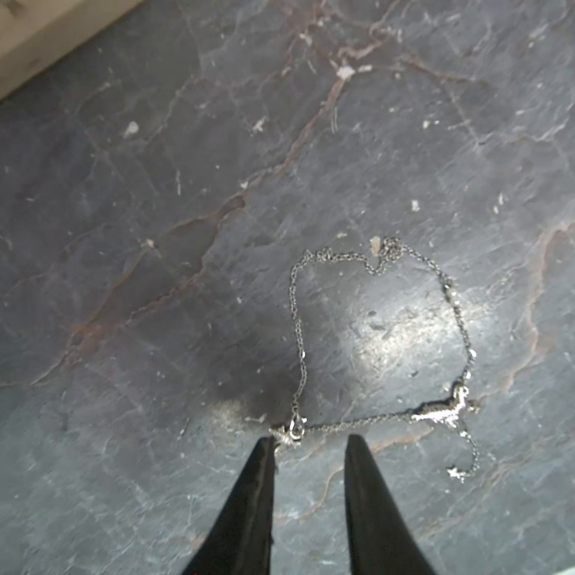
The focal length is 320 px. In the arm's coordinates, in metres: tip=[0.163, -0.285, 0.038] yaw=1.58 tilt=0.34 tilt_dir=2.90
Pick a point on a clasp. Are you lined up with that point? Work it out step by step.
Clasp: at (295, 429)
Where the gripper would land: (301, 411)
Error right in the image: about -0.002 m
Error up in the image: about -0.007 m
Image right, in the arm's axes = (cos(yaw), sin(yaw)) = (cos(1.58), sin(1.58)) = (-0.009, 1.000)
Image up, in the arm's axes = (-sin(yaw), cos(yaw)) = (-1.000, -0.009)
Move = error right * image right + error up * image up = -0.002 * (-0.009, 1.000) + (-0.007) * (-1.000, -0.009) = (0.007, -0.002) m
Goal = tip + move = (0.163, -0.285) + (0.007, -0.002) = (0.170, -0.287) m
Distance to move = sqrt(0.007^2 + (-0.002)^2) = 0.007 m
Lined up (within 0.02 m)? 0.007 < 0.02, so yes
